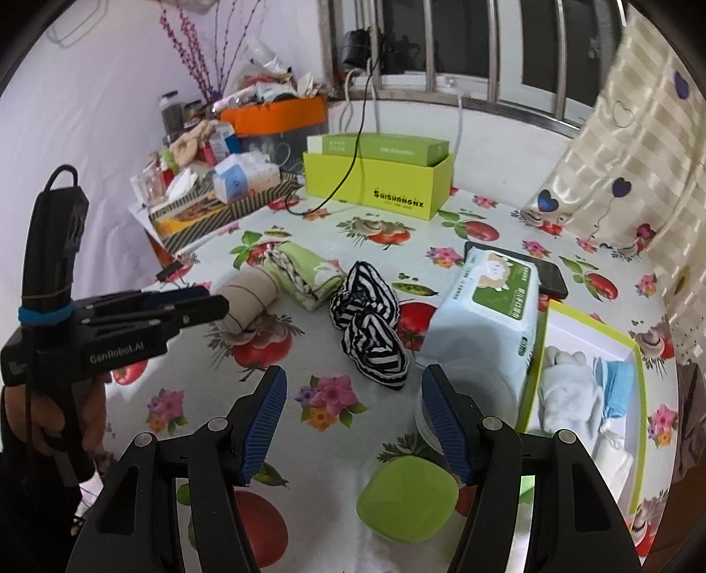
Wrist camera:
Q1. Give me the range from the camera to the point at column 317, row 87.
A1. That's 0.530 m.

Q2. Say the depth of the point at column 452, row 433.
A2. Approximately 0.077 m.

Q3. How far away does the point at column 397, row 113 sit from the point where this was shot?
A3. Roughly 0.513 m.

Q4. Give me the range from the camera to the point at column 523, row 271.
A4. Its depth is about 0.228 m.

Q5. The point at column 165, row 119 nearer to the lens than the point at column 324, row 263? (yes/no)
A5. no

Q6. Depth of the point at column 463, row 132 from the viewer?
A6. Its depth is about 0.454 m.

